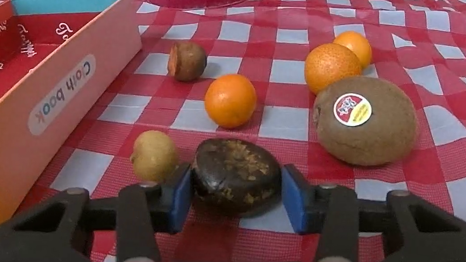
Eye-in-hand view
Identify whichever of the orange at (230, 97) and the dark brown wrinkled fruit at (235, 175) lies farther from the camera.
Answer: orange
